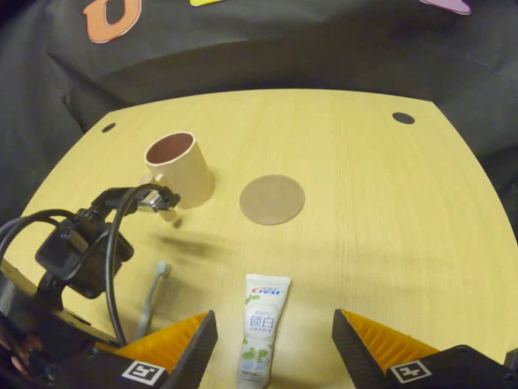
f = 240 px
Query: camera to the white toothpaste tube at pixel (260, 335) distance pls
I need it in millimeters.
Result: 203 mm
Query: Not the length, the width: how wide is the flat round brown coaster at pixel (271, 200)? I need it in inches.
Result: 3.8 in
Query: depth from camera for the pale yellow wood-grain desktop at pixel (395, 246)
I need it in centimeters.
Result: 27.9 cm
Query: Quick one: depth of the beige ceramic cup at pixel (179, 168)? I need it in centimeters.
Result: 28.7 cm
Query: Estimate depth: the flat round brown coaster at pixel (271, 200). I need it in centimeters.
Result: 34.2 cm
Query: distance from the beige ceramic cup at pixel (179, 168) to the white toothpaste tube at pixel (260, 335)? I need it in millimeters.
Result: 243 mm
